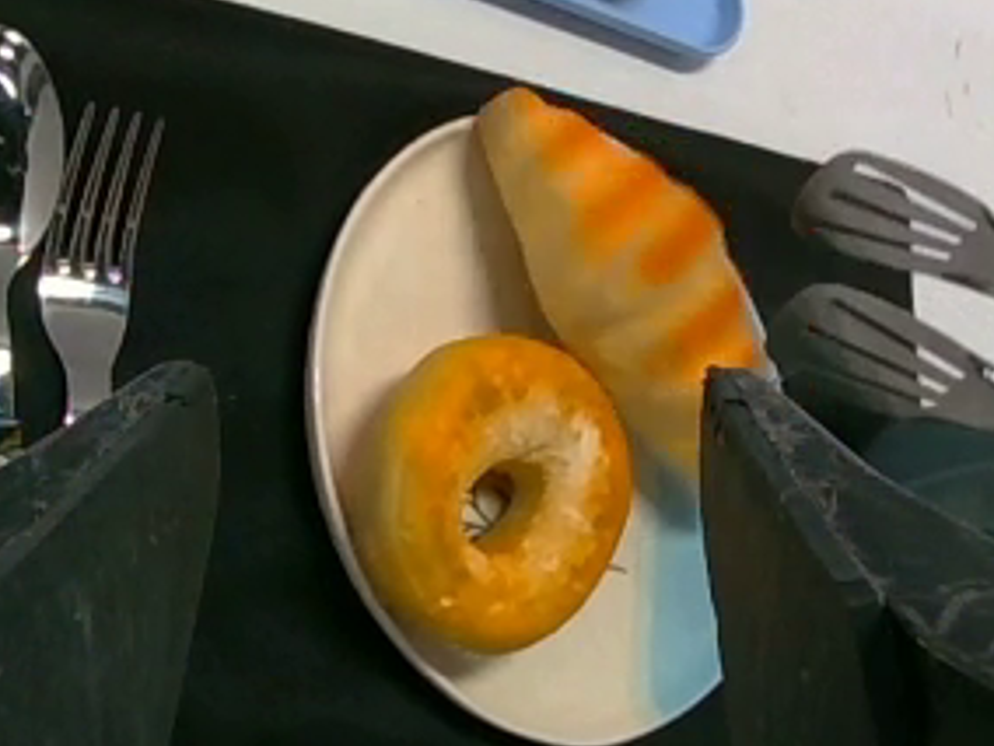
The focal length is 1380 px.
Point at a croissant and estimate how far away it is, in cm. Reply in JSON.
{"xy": [635, 278], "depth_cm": 42.3}
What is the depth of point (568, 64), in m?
0.53
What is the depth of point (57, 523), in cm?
9.7
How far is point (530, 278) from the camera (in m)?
0.46
